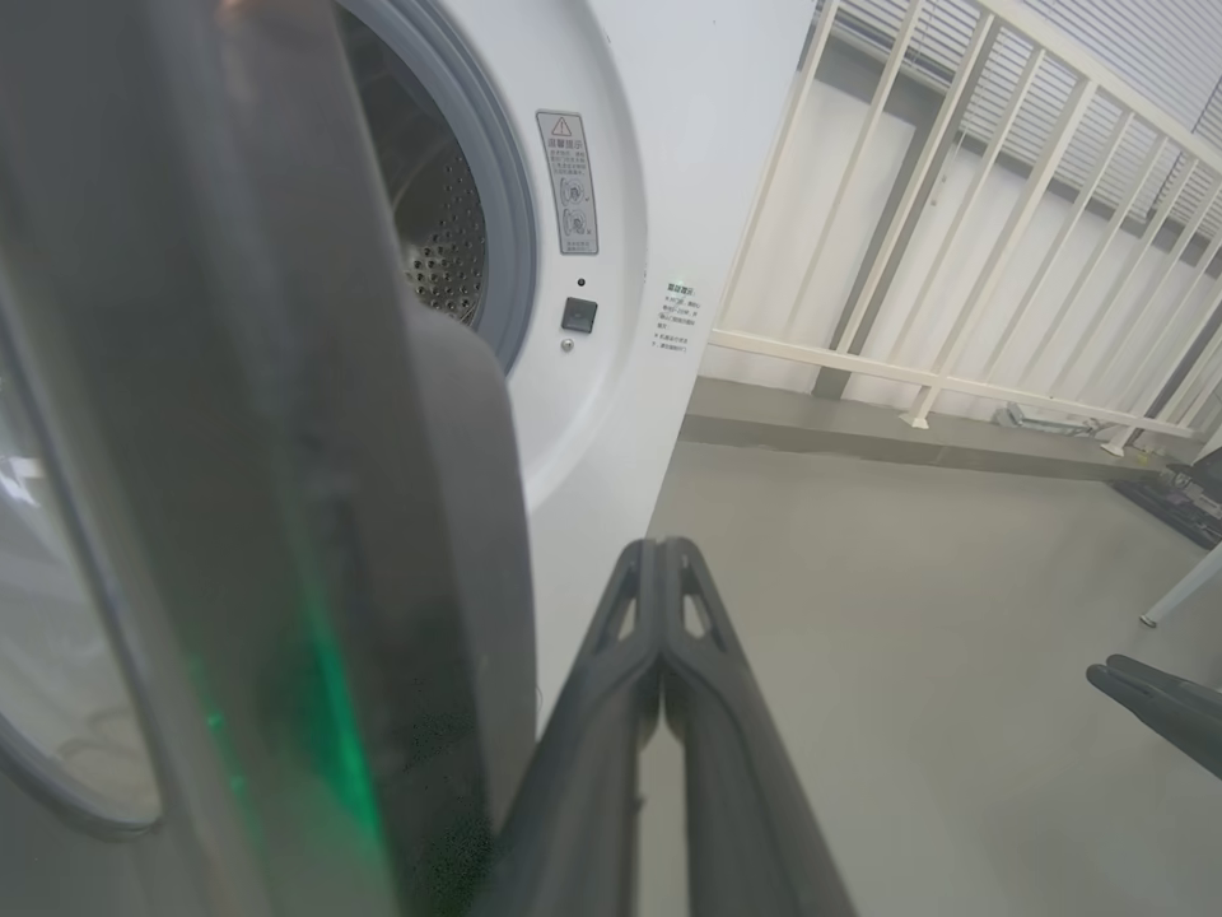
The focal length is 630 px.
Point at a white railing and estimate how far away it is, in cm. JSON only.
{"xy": [1064, 335], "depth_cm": 154.3}
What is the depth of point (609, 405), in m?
0.44
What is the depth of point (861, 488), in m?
1.37
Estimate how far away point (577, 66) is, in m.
0.33
